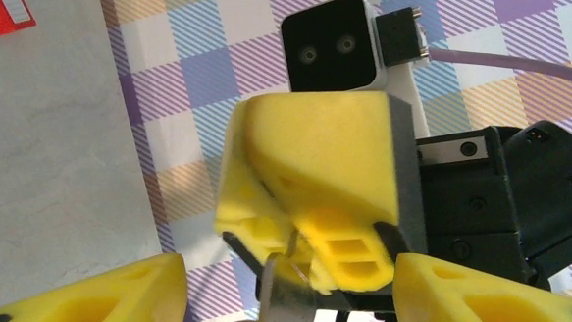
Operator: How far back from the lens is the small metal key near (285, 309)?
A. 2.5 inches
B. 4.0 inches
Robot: B
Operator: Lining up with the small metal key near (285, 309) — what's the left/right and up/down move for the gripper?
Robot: Left 0.0 inches, down 0.6 inches
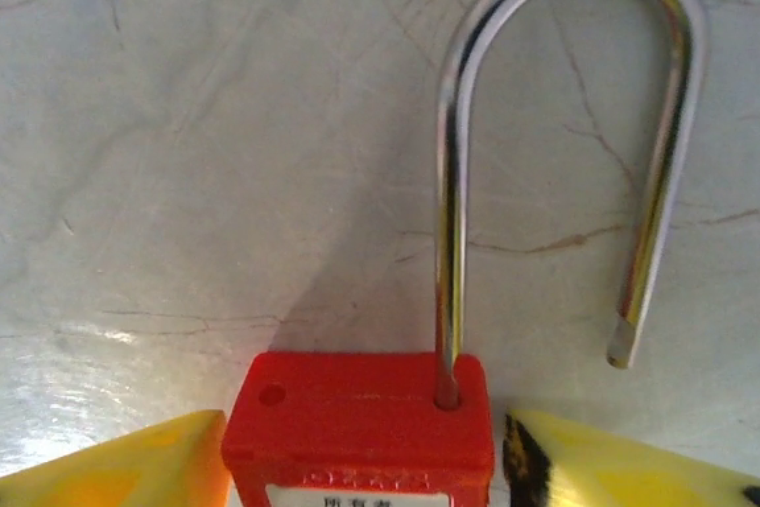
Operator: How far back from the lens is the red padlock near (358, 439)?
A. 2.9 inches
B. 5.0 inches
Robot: A
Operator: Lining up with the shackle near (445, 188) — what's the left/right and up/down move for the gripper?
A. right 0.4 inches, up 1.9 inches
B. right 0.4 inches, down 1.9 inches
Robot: A
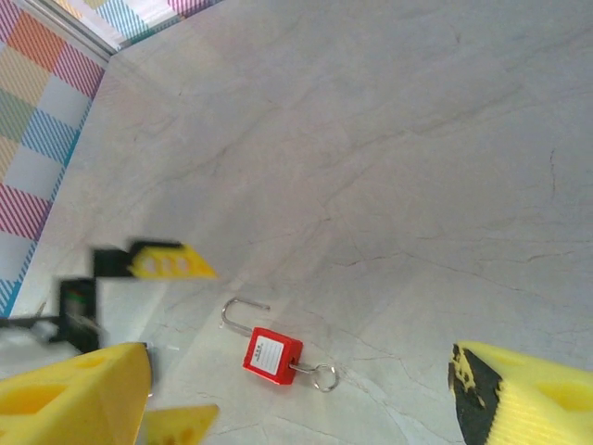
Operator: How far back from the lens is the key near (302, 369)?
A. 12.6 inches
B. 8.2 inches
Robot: A
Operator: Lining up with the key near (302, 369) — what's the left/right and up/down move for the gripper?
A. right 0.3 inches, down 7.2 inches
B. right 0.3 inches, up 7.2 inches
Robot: A
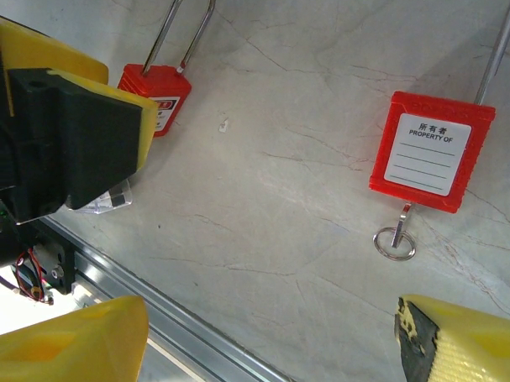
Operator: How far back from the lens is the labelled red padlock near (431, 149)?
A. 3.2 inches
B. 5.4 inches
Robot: B
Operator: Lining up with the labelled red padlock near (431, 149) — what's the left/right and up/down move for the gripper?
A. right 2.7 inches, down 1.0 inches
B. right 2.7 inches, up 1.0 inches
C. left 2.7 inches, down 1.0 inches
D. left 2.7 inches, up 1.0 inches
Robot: B
